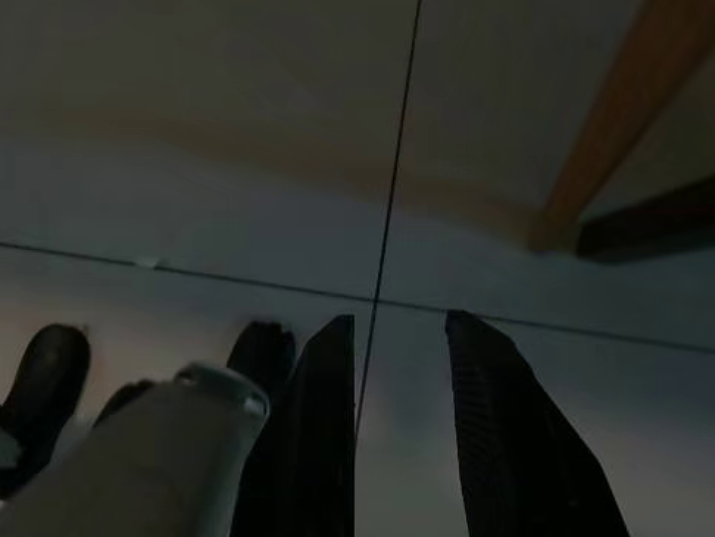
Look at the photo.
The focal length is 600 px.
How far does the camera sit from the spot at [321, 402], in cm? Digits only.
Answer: 7.7
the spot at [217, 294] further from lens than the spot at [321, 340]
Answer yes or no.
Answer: Yes
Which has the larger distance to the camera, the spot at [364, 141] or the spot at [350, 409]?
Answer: spot at [364, 141]
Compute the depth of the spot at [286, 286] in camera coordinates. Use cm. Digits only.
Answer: 66.7
